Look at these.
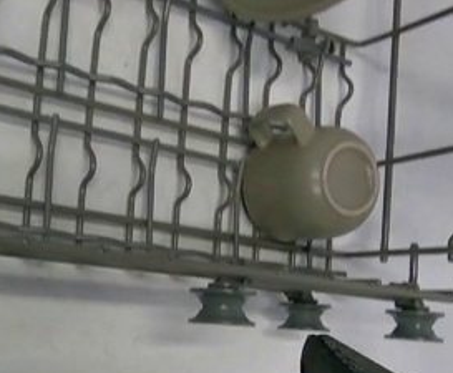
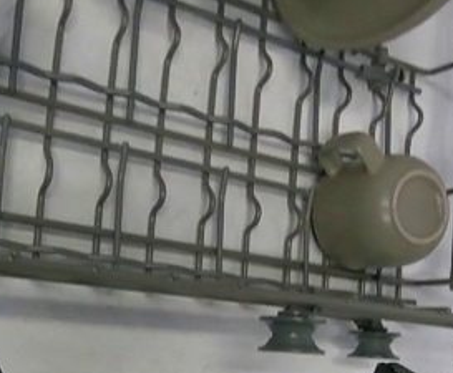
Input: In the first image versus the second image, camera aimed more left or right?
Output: Right
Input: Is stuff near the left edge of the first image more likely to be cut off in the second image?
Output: No
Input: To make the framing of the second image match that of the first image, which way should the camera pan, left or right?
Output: Right
